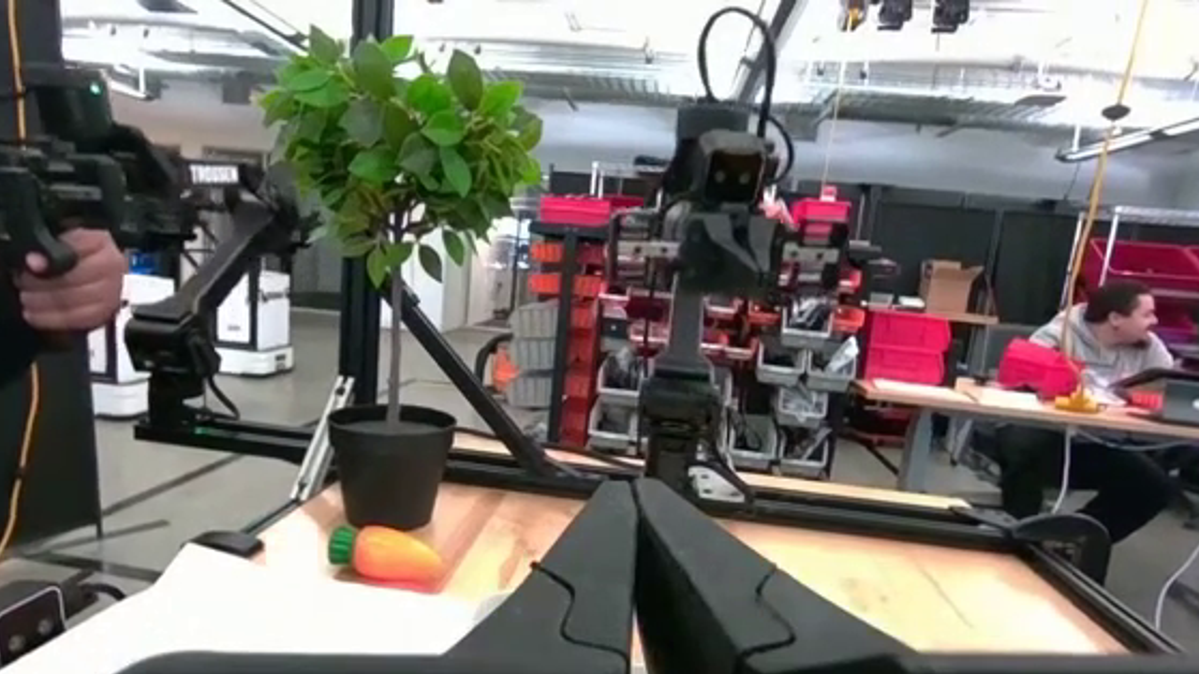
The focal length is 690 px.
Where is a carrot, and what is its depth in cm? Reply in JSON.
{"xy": [387, 552], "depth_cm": 54.9}
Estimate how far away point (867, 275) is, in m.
2.13
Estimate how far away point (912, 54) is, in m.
3.82
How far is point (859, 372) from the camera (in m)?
2.17
